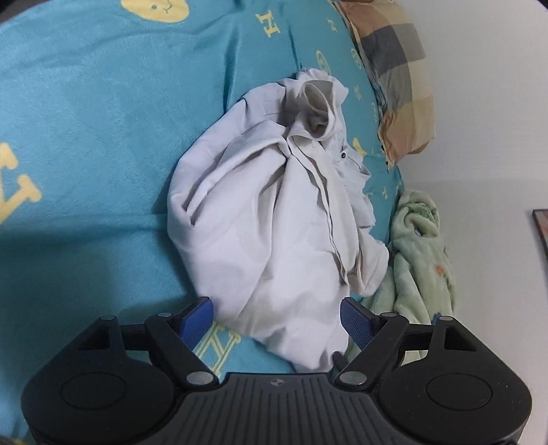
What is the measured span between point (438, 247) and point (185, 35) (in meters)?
0.791

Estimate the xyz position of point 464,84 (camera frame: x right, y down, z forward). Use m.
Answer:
(0.894, -0.679, 0.873)

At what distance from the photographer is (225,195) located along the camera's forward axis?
15.6 centimetres

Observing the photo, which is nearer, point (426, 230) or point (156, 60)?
point (156, 60)

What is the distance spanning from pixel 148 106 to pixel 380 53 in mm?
915

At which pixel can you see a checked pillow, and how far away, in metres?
(394,68), 0.785 metres

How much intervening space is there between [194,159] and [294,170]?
0.242 ft

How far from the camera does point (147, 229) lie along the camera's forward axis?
14.6 centimetres

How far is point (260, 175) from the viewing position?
0.577 ft

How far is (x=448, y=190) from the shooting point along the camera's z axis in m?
1.224

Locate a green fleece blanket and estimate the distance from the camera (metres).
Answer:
(421, 261), 0.609 metres

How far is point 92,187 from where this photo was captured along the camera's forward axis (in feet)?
0.391

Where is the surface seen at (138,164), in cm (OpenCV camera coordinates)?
(-8.3, -3.7, 14.4)

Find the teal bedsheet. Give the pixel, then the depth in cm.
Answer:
(99,135), 12.2 cm

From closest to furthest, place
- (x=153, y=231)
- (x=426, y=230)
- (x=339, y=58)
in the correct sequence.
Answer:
1. (x=153, y=231)
2. (x=339, y=58)
3. (x=426, y=230)

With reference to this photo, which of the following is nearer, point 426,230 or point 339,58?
point 339,58

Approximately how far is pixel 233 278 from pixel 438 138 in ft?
4.581

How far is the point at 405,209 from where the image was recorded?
2.831 ft

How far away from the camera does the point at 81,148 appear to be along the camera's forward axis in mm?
113

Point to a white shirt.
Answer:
(275, 219)

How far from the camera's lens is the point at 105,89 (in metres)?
0.124
